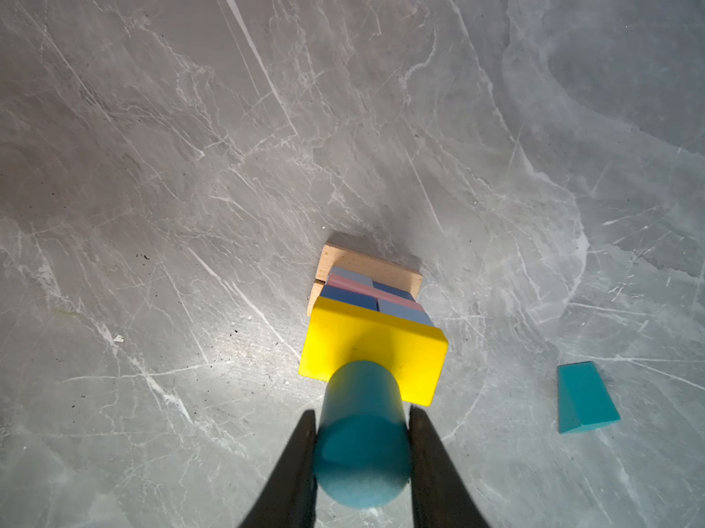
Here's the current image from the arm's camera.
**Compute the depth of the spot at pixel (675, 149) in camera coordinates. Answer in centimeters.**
20.7

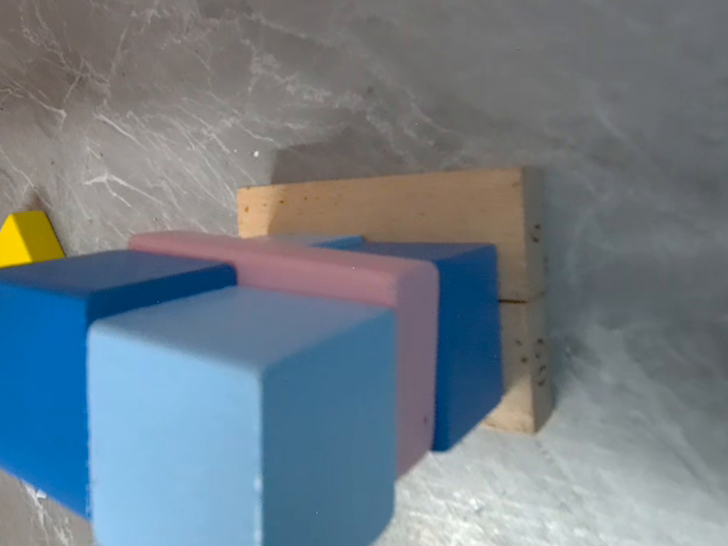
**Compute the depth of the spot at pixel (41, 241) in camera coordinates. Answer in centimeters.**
22.0

